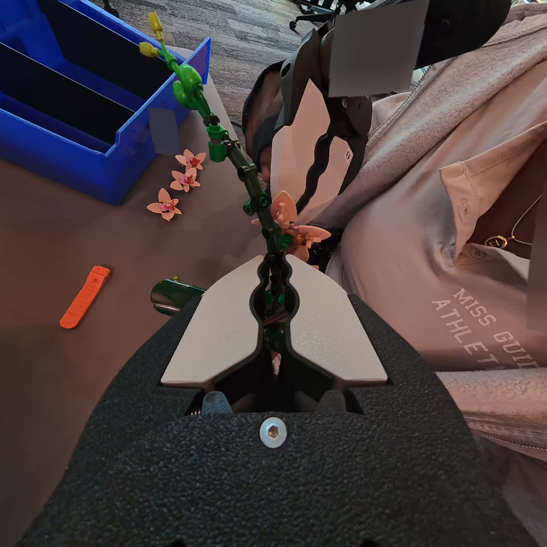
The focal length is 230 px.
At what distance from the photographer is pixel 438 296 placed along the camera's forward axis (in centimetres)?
24.9

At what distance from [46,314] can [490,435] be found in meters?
0.48

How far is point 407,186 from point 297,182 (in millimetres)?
241

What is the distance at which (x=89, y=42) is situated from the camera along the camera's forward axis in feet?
1.06

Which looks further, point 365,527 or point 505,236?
point 505,236

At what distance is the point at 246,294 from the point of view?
0.10 meters

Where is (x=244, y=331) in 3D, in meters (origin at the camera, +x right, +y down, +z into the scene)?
(-0.010, 0.020, 0.079)

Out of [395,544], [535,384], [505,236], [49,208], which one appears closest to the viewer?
[395,544]

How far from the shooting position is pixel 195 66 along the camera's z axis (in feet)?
1.08

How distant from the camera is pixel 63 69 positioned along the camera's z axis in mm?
347

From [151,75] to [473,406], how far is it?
57.2 centimetres

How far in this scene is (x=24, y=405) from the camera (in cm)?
21.5

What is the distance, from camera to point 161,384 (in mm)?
64

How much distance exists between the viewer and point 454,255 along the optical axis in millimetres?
245

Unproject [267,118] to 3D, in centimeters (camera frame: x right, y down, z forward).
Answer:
(-0.4, -11.0, 16.3)

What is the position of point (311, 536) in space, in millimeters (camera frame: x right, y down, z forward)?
(6, 42, 37)

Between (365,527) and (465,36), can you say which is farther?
(465,36)

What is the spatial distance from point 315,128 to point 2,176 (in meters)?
0.37

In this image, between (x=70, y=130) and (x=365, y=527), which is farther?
(x=70, y=130)

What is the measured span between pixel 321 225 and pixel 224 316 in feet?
1.34

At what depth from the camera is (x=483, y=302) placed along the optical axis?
0.23m

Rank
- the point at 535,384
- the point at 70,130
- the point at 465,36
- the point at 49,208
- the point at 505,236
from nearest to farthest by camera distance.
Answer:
the point at 465,36 → the point at 535,384 → the point at 505,236 → the point at 49,208 → the point at 70,130

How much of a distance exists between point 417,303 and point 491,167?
0.16m
